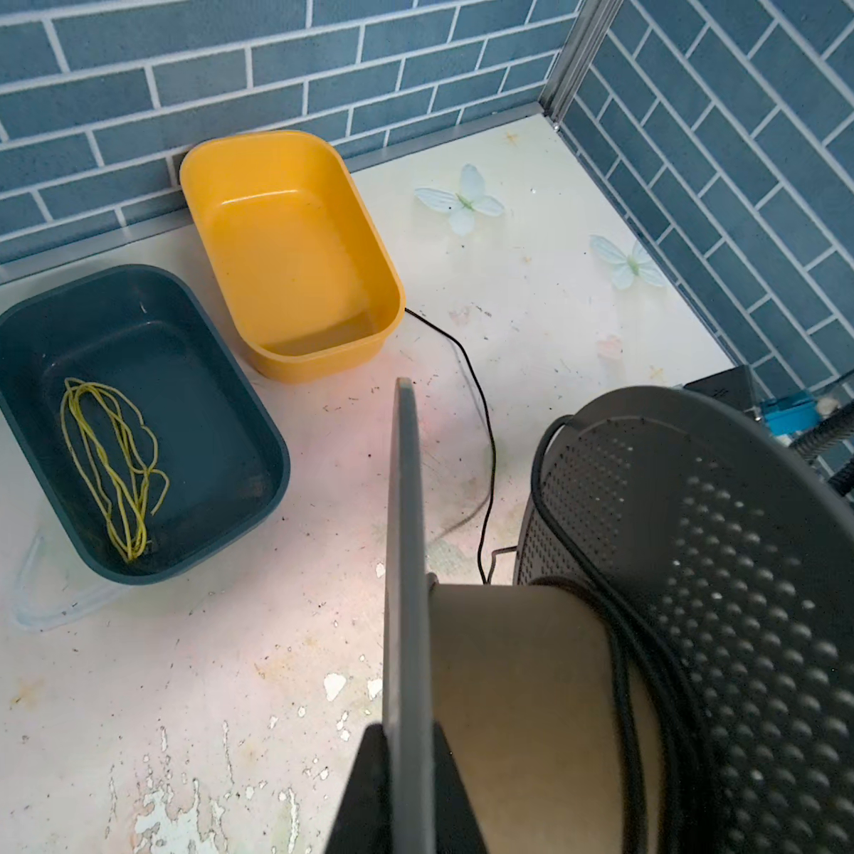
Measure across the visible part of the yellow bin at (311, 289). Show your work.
Real size: about 16.9 cm
Edges: (217, 278), (369, 218)
Size in the image = sqrt((369 - 217)^2 + (278 - 218)^2) = 163 px
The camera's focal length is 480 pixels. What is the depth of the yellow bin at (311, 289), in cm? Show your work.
Distance = focal length * real size / size in the image = 480 * 16.9 / 163 = 49.8 cm
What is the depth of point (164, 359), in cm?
45.8
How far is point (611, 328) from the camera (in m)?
0.603
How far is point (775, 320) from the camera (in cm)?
63.1
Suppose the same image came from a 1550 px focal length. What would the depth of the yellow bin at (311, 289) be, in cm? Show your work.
Distance = focal length * real size / size in the image = 1550 * 16.9 / 163 = 160.7 cm
